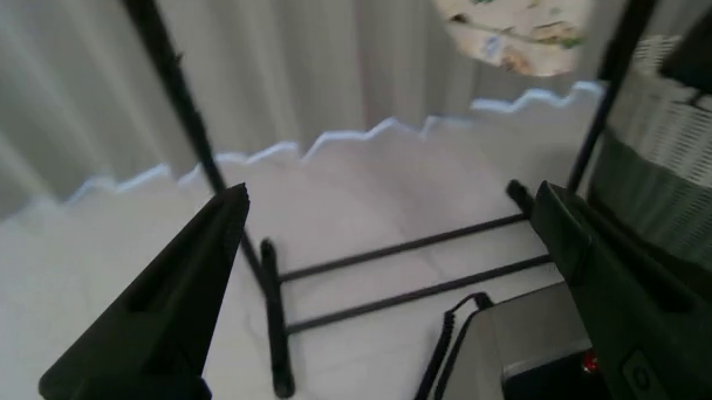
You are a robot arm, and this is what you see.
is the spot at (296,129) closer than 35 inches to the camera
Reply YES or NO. NO
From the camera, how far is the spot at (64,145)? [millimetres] 1150 millimetres
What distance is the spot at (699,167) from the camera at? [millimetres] 600 millimetres
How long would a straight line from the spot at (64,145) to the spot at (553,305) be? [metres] 1.352 metres
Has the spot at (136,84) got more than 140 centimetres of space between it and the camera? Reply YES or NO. NO
